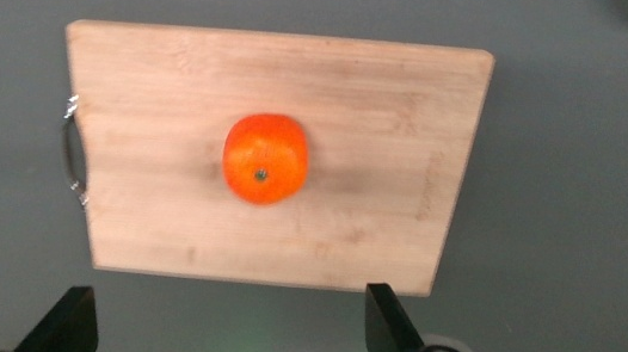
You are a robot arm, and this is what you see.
Prompt: Let's figure out how wide the orange is. Measure in centimetres. Tell me briefly.
Response: Width-wise, the orange comes in at 6.4 centimetres.

